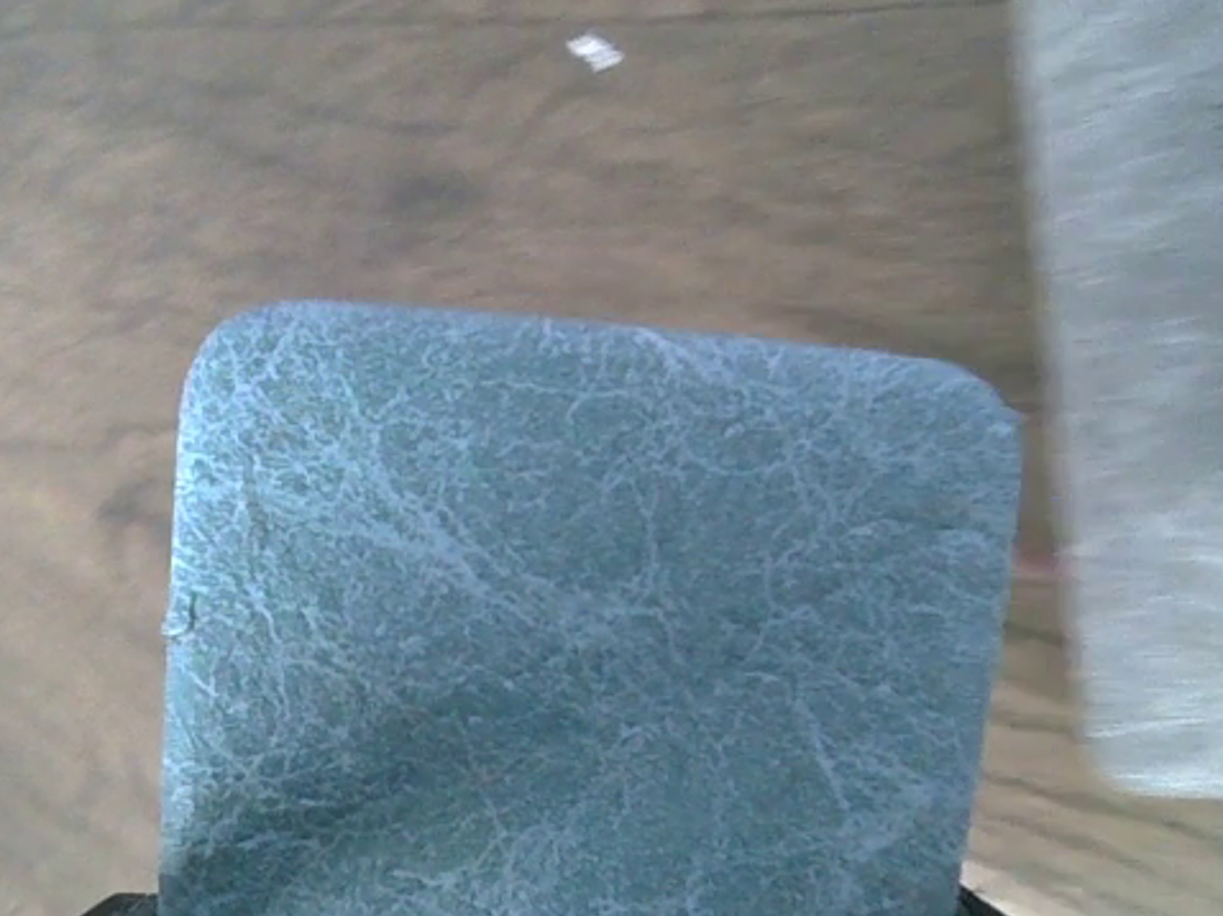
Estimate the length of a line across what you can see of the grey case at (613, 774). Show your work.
Actual span ≈ 6.3 cm
Opposite edges: (167, 744), (968, 798)
Span in the image = √((968 − 167)² + (798 − 744)²) = 803 px
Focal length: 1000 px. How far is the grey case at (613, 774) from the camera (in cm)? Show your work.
Distance = focal length × actual span / span in the image = 1000 × 6.3 / 803 = 7.8 cm
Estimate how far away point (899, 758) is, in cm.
7.7
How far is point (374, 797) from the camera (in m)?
0.079
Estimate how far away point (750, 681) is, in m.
0.077
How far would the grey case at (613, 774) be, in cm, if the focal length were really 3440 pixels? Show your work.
Distance = focal length × actual span / span in the image = 3440 × 6.3 / 803 = 27.0 cm
